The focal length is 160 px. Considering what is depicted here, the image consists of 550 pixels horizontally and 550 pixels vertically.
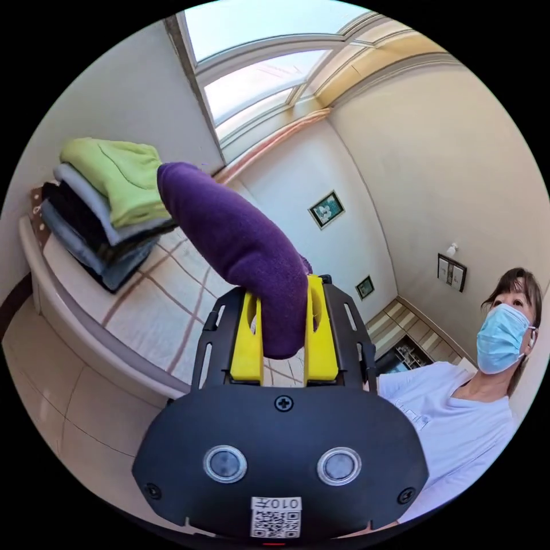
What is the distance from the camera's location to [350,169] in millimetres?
2406

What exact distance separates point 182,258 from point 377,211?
3.704m

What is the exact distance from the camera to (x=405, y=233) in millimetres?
2553

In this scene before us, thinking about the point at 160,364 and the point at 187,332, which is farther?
the point at 187,332

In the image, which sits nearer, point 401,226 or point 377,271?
point 401,226

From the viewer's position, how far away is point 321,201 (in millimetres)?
2598

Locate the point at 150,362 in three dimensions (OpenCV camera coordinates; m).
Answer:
(-0.282, 0.186, 0.269)

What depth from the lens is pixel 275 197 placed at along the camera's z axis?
96.03 inches

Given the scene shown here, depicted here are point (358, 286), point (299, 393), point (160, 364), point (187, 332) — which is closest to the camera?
point (299, 393)

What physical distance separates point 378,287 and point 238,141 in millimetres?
4439

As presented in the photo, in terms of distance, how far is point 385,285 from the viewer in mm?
3839

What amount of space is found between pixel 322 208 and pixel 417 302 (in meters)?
3.650

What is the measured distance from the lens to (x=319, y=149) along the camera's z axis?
216.7 cm

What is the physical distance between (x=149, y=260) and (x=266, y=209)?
7.666 feet

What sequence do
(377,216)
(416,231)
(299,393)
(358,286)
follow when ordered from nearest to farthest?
(299,393)
(416,231)
(377,216)
(358,286)

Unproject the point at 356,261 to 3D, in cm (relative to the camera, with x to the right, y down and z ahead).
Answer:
(175.8, -40.8, 327.2)

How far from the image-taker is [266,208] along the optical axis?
2.478 metres

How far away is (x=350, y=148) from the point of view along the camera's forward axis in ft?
7.124

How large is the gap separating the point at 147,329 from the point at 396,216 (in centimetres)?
372.2

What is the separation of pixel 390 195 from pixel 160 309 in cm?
350.7

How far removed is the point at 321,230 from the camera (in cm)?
283.2

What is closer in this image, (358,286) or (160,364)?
(160,364)

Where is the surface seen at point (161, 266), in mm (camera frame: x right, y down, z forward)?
(-376, -46, 449)
